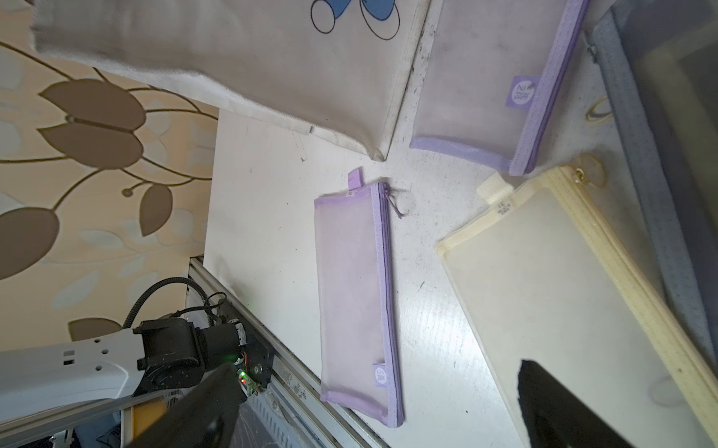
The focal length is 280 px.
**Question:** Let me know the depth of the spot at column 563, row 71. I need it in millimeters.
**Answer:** Roughly 170 millimeters from the viewpoint.

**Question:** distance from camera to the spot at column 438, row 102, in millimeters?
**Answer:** Its depth is about 249 millimeters.

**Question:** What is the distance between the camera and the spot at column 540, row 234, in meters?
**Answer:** Approximately 0.191 meters.

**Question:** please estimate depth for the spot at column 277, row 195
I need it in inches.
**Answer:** Estimated at 17.8 inches.

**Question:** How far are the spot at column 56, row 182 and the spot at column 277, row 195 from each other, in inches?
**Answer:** Looks like 17.5 inches.

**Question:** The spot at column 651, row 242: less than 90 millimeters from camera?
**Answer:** nope

